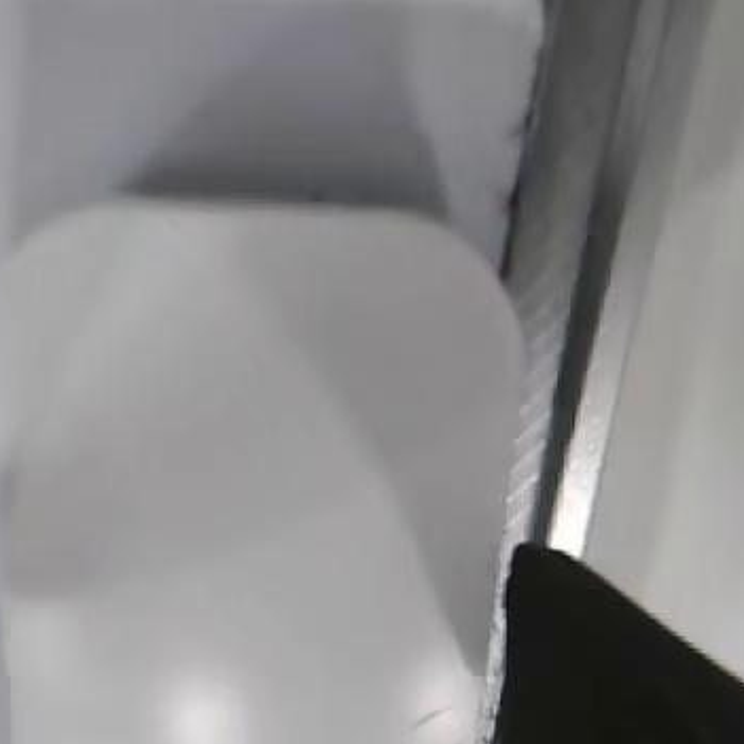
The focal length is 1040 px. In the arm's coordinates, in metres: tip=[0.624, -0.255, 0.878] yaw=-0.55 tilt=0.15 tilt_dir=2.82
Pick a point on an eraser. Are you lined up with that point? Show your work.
Eraser: pixel (236, 399)
Going straight down, the gripper lands at: (213, 594)
Error right in the image ≈ 0.002 m
Error up in the image ≈ 0.026 m
Image right, in the arm's axes = (cos(yaw), sin(yaw)) = (cos(-0.55), sin(-0.55)) = (0.853, -0.523)
Image up, in the arm's axes = (-sin(yaw), cos(yaw)) = (0.523, 0.853)
Move = error right * image right + error up * image up = 0.002 * (0.853, -0.523) + 0.026 * (0.523, 0.853) = (0.015, 0.021) m
New position = tip + move = (0.624, -0.255) + (0.015, 0.021) = (0.639, -0.234) m
Length of the move = sqrt(0.015^2 + 0.021^2) = 0.026 m
Lined up (within 0.02 m)? 0.026 >= 0.02, so no
